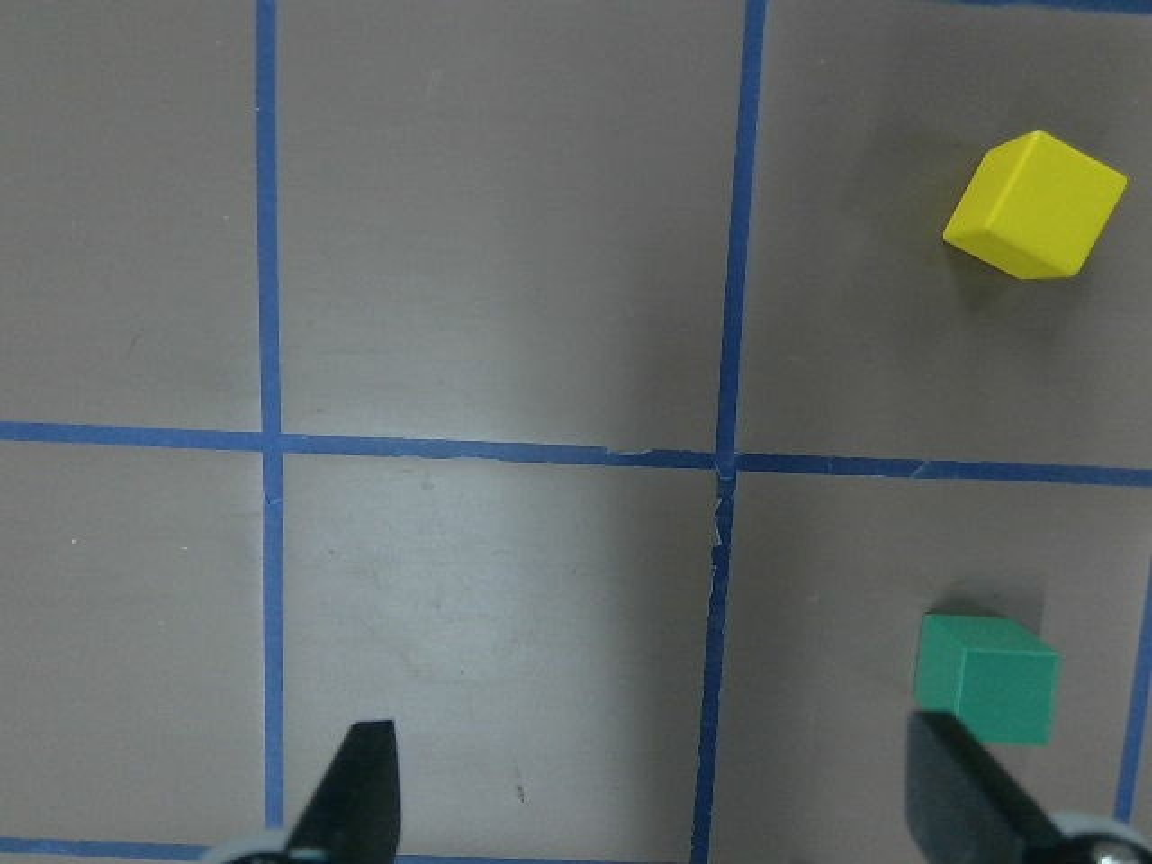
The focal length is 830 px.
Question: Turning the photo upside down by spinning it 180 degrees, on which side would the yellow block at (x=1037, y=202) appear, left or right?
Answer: Left

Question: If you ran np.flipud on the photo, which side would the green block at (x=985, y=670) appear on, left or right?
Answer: Right

